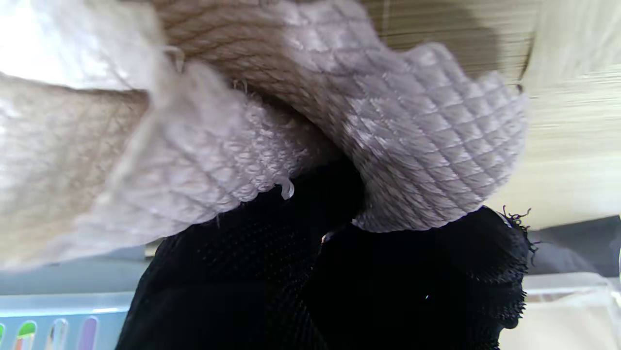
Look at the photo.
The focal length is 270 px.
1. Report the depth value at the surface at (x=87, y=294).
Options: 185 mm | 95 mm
185 mm
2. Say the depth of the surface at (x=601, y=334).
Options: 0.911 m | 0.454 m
0.454 m
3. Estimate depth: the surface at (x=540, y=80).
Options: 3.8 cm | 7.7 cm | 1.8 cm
7.7 cm
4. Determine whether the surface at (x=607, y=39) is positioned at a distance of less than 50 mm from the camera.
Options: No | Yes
No
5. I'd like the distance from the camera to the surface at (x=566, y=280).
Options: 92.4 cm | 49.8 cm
49.8 cm
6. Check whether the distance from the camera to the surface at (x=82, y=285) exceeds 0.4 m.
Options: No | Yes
No
